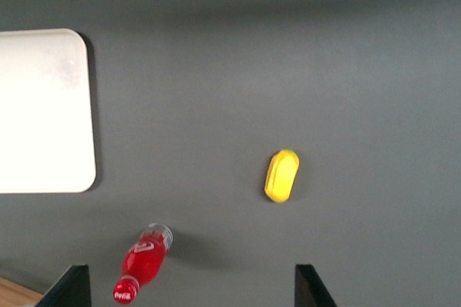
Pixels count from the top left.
### Sweeping upward from the bottom border of the picture, would the bottle @ (144,263) be reached after the lemon?
no

### If this picture were rotated 180 degrees, would the bottle @ (144,263) end up to the left or right of the lemon?
right

### Suppose a tracker confused the two and placed the lemon at the bottle @ (144,263)'s location. In the image, is its error toward the left or right?
left

### Would a line sliding down from the top of the photo reach the lemon before the bottle @ (144,263)?
yes

### If the image were rotated a full 360 degrees, which side would the tray @ (3,111) be on, left or right?
left

